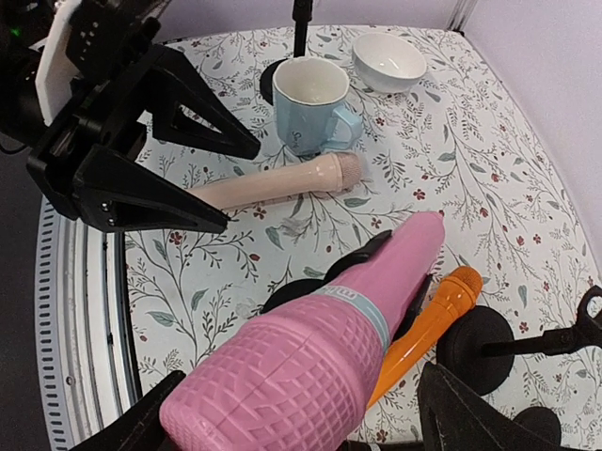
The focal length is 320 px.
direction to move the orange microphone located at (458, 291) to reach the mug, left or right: left
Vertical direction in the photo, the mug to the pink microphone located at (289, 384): down.
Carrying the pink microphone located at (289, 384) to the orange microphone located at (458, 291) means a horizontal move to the right in the frame.
